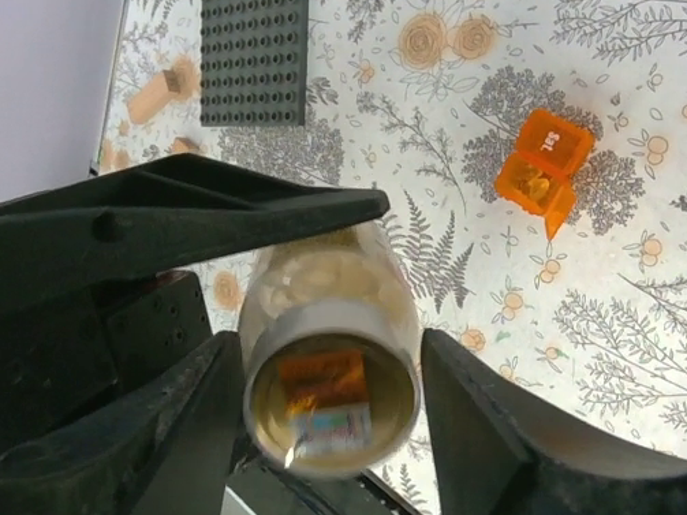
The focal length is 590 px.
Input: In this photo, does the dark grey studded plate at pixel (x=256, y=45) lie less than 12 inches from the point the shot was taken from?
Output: Nope
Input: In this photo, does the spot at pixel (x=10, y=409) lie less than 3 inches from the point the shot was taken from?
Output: Nope
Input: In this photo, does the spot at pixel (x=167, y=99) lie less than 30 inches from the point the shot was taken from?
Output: Yep
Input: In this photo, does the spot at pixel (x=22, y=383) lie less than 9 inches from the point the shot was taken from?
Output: Yep
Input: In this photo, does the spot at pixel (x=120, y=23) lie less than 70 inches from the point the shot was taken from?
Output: Yep
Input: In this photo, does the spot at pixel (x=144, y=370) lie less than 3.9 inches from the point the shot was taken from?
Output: Nope
